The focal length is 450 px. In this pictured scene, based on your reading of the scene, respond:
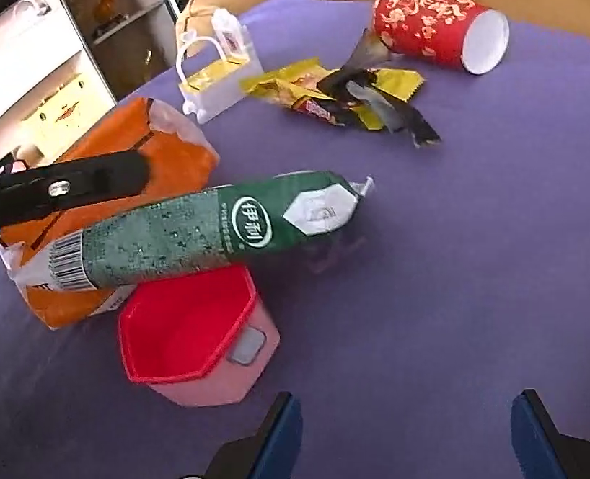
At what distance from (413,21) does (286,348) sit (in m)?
0.23

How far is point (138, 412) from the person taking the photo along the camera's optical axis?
193mm

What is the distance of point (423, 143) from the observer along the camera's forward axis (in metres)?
0.24

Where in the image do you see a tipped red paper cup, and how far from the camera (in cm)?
(443, 25), 26.2 cm

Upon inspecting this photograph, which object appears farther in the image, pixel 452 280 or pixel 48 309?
pixel 48 309

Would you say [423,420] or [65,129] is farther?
[65,129]

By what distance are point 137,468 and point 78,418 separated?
2.24 inches

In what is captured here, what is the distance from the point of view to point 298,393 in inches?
6.63

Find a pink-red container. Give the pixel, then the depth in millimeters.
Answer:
[197, 340], 197 millimeters

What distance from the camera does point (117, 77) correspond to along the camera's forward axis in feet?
5.97

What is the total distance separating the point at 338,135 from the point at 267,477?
0.23 m

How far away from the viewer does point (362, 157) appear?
0.842ft

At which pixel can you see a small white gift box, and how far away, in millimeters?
(215, 72), 381 millimeters

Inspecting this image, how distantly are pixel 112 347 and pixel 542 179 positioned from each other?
0.24 metres

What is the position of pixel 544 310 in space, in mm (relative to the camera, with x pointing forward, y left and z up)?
(152, -95, -27)

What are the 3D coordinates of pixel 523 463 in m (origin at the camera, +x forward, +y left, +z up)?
(0.087, -0.053, -0.054)

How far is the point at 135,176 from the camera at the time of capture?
0.17 meters

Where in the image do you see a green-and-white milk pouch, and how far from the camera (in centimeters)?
[218,233], 17.1 centimeters

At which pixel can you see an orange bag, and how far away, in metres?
(176, 163), 0.271 metres

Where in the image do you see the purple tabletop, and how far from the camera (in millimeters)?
(549, 209), 182 millimeters

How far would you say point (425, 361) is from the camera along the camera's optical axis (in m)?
0.16

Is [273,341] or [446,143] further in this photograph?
[446,143]

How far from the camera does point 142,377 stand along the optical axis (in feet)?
0.53
